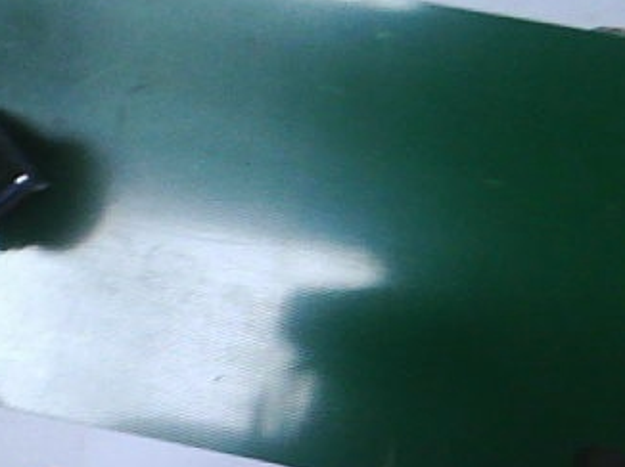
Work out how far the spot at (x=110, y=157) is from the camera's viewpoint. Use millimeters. around 288 mm
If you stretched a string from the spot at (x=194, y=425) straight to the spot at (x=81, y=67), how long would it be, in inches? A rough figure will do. around 5 in
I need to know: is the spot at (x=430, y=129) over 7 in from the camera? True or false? true
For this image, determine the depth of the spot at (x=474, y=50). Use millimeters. around 285 mm
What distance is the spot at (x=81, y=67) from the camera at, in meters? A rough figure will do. around 0.29 m
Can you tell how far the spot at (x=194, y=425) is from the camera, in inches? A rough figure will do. around 11 in
